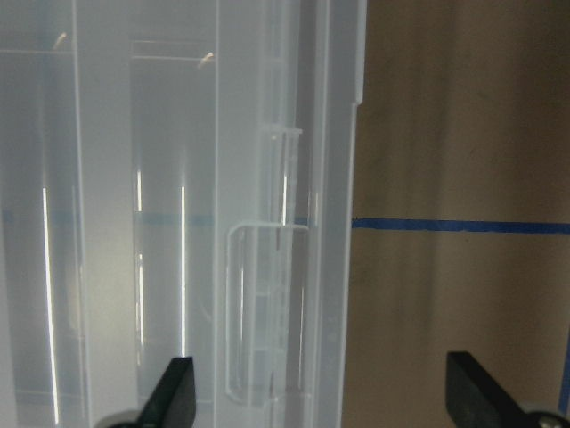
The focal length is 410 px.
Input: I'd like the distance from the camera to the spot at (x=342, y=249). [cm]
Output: 20.3 cm.
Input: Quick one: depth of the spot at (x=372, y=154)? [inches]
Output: The spot at (x=372, y=154) sits about 14.2 in away.
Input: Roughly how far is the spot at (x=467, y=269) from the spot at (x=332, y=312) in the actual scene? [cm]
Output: It comes to 22.2 cm.
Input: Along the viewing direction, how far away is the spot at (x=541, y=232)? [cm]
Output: It's about 37.3 cm away.
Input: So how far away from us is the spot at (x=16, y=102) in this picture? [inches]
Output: The camera is 13.5 in from the spot at (x=16, y=102).
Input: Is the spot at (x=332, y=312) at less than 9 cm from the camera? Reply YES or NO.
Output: NO
